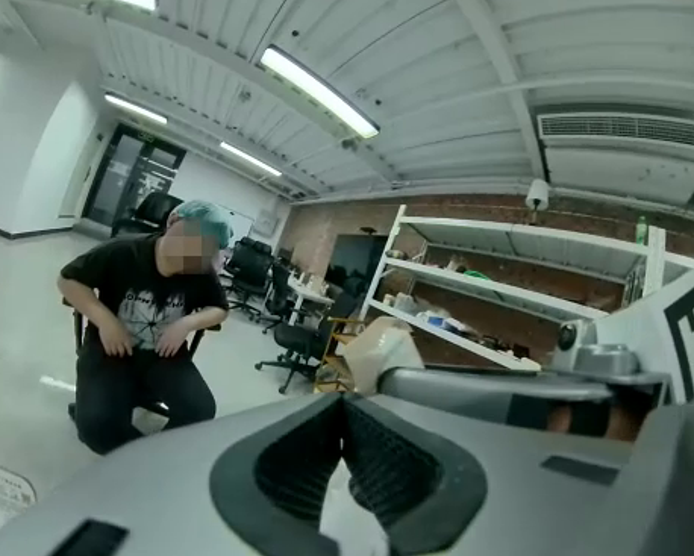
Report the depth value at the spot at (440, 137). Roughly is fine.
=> About 2.2 meters.
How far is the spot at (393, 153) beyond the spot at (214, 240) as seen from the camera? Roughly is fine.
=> About 2.1 meters.
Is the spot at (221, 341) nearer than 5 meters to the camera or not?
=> Yes.
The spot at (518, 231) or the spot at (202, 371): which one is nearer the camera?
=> The spot at (518, 231).
